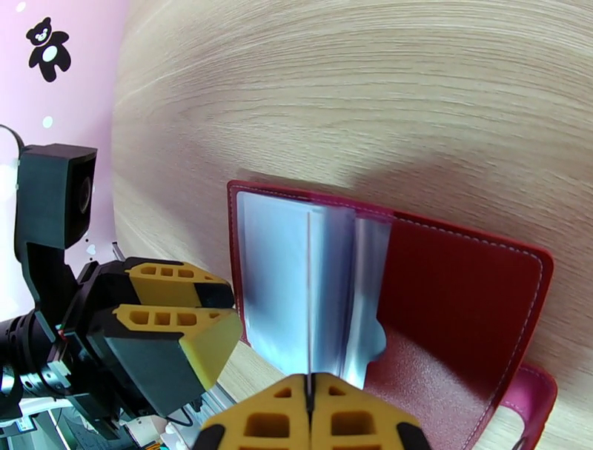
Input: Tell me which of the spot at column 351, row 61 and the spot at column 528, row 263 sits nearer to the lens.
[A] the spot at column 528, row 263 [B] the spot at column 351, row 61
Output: A
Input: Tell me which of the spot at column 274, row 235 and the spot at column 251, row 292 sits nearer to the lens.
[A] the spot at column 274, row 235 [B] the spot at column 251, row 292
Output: A
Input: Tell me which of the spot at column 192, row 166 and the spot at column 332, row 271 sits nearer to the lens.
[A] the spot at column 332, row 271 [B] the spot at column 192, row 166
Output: A
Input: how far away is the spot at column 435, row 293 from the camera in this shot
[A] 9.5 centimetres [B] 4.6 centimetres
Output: A
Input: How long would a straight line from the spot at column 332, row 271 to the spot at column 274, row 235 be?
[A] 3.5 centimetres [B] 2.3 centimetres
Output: A
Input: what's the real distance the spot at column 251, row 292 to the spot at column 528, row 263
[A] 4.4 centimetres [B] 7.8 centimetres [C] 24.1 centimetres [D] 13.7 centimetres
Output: D
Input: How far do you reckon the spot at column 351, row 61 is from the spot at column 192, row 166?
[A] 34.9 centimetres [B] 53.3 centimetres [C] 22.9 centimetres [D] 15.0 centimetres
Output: D
